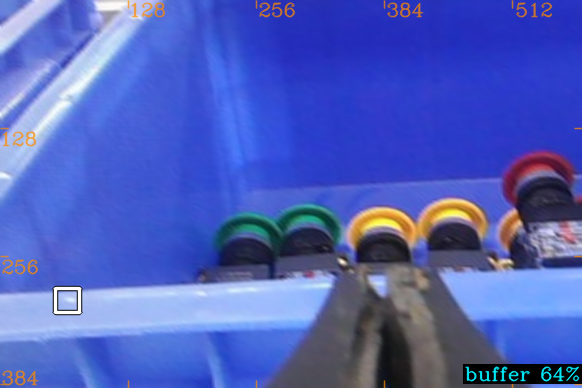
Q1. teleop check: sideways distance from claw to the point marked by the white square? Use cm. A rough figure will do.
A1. Left: 7 cm

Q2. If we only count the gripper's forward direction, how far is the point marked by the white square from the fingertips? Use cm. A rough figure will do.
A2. 5 cm

